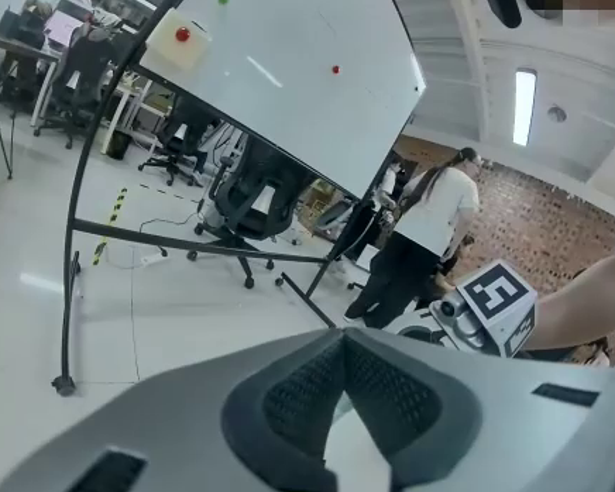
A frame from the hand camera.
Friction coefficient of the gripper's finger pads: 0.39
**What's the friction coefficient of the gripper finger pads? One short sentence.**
The finger pads' friction coefficient is 0.39.

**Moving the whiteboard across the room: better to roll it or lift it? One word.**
Roll

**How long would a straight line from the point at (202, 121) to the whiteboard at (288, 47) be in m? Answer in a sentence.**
The real-world distance between the point at (202, 121) and the whiteboard at (288, 47) is approximately 2.32 m.

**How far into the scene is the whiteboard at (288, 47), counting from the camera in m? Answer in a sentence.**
In this image, the depth of the whiteboard at (288, 47) is roughly 0.58 m.

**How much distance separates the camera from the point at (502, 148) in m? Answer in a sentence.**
The point at (502, 148) sits 2.65 m from the camera.

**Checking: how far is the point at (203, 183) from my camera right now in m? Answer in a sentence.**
In camera coordinates, the point at (203, 183) has a depth of 3.19 m.

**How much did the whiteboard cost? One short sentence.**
I can't tell the whiteboard's price from the photo.

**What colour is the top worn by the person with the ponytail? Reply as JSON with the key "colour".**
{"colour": "white"}

